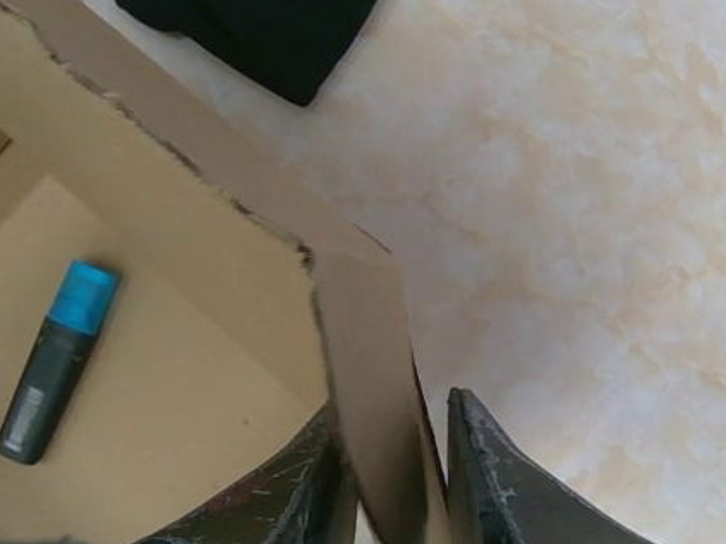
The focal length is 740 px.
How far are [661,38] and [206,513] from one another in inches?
14.56

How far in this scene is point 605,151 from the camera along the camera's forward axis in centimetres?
37.3

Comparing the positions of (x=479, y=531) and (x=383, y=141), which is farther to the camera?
(x=383, y=141)

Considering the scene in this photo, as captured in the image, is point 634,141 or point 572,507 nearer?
point 572,507

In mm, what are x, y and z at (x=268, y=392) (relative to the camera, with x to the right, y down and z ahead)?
(-47, 61, 379)

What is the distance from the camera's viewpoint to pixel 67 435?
1.287 feet

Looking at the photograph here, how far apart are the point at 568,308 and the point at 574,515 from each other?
0.953 feet

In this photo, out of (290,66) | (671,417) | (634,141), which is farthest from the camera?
(290,66)

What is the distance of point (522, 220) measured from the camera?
0.374 meters

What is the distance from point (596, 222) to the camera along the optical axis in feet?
1.208

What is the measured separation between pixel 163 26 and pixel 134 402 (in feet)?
0.660

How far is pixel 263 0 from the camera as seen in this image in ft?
1.320

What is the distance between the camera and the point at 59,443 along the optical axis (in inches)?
15.45

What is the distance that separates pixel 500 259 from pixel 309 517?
11.61 inches

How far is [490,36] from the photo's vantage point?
392 mm

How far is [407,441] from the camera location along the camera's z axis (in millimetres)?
130

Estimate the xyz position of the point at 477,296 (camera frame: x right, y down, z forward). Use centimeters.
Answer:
(5.8, 1.2, 37.1)

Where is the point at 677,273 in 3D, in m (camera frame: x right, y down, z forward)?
(0.156, 0.001, 0.358)

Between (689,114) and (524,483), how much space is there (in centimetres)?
32.9

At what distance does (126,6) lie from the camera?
1.376ft

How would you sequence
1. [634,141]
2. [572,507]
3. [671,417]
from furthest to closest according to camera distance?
[634,141]
[671,417]
[572,507]

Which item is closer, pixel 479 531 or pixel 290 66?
pixel 479 531

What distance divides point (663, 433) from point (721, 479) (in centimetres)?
3.5
